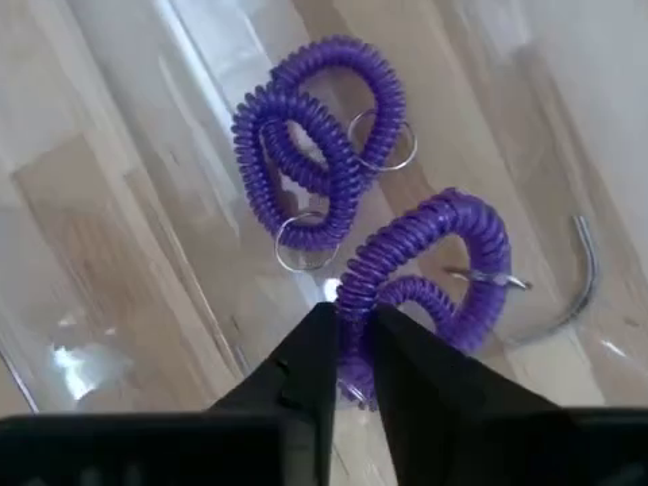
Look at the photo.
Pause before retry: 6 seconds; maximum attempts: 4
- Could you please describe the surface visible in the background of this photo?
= It is a light brown surface that looks like wood, seemingly seen through clear, shiny plastic.
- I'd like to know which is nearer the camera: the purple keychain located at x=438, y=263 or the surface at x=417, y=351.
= surface at x=417, y=351
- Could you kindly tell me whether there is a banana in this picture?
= No, there isn't.
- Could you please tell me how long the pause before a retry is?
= 6 seconds
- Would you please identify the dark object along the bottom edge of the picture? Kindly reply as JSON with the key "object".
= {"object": "black gripper"}
